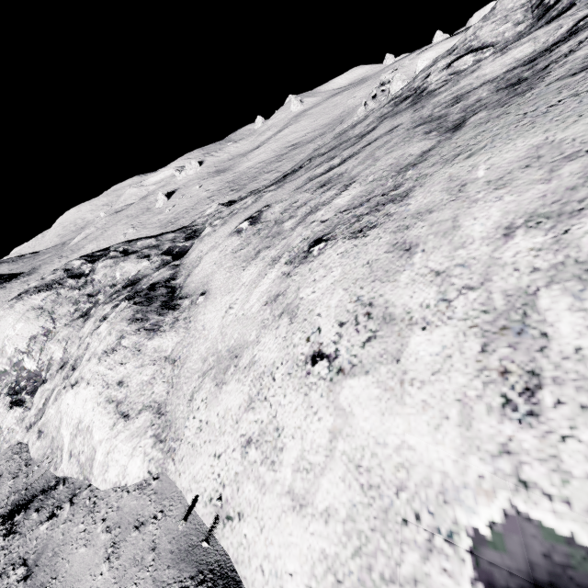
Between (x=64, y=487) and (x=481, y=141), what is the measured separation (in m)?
5.40

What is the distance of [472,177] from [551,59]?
2310 millimetres

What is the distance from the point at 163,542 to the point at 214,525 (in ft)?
1.54

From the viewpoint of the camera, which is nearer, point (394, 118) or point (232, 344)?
point (232, 344)

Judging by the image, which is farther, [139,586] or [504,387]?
[139,586]

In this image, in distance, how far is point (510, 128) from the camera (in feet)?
7.52

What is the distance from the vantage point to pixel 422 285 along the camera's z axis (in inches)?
73.9

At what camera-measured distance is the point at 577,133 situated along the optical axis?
5.95ft

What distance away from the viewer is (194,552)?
2004 mm

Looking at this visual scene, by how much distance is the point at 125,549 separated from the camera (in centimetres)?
227

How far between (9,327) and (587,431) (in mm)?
8751

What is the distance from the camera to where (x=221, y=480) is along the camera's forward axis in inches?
86.3

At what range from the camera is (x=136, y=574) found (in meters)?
2.09

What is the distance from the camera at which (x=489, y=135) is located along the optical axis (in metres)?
2.40

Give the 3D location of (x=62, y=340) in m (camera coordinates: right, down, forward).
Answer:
(-4.63, 0.93, 5.87)

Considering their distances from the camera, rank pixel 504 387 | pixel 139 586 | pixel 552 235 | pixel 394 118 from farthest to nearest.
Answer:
pixel 394 118 → pixel 139 586 → pixel 552 235 → pixel 504 387

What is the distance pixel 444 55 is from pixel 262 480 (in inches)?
391

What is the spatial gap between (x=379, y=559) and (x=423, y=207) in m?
2.20

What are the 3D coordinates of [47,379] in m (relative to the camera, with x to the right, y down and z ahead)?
(-4.58, 1.59, 5.46)

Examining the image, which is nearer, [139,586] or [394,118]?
[139,586]

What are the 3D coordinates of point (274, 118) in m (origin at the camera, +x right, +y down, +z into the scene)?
(-5.26, -46.83, 78.25)

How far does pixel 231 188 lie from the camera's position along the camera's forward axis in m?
46.8

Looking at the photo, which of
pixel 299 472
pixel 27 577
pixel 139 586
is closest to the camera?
pixel 299 472
